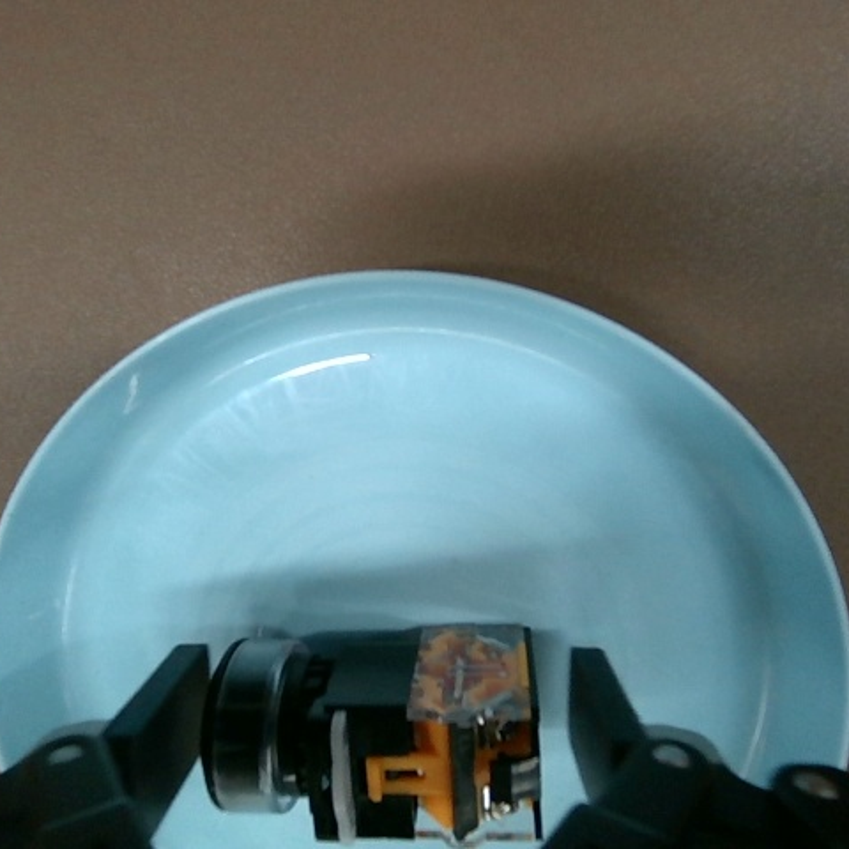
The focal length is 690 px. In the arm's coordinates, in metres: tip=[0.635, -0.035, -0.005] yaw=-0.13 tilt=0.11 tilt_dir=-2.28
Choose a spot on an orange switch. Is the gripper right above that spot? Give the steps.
Orange switch: pixel (439, 731)
Where the gripper would land: (388, 691)
Error right in the image ≈ 0.015 m
Error up in the image ≈ 0.012 m (as if seen from straight overhead; perspective puts the point's pixel below the landing spot)
Image right, in the arm's axes = (cos(yaw), sin(yaw)) = (cos(-0.13), sin(-0.13)) = (0.992, -0.130)
Image up, in the arm's axes = (-sin(yaw), cos(yaw)) = (0.130, 0.992)
Move = error right × image right + error up × image up = 0.015 × (0.992, -0.130) + 0.012 × (0.130, 0.992) = (0.016, 0.010) m
Goal = tip + move = (0.635, -0.035) + (0.016, 0.010) = (0.651, -0.025) m
Distance to move = √(0.016² + 0.010²) = 0.019 m
Lined up (within 0.02 m)? 0.019 < 0.02, so yes
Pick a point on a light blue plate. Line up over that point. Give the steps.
Light blue plate: pixel (391, 352)
Where the gripper would land: (388, 691)
Error right in the image ≈ 0.005 m
Error up in the image ≈ 0.081 m
Image right, in the arm's axes = (cos(yaw), sin(yaw)) = (cos(-0.13), sin(-0.13)) = (0.992, -0.130)
Image up, in the arm's axes = (-sin(yaw), cos(yaw)) = (0.130, 0.992)
Move = error right × image right + error up × image up = 0.005 × (0.992, -0.130) + 0.081 × (0.130, 0.992) = (0.015, 0.080) m
Goal = tip + move = (0.635, -0.035) + (0.015, 0.080) = (0.650, 0.045) m
Distance to move = √(0.015² + 0.080²) = 0.081 m
Lined up already (within 0.02 m)? 0.081 ≥ 0.02, so no
